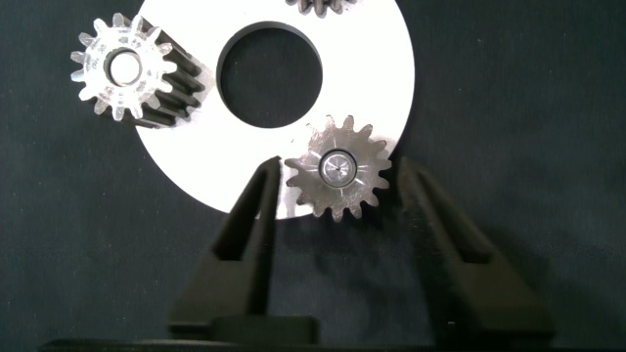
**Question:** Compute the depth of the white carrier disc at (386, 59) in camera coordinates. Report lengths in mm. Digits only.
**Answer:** 152

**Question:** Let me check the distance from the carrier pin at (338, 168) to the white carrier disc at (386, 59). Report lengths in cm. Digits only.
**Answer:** 6.5

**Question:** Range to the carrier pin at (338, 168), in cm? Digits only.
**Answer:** 12.6

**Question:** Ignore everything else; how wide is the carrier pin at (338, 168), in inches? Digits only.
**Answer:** 0.6

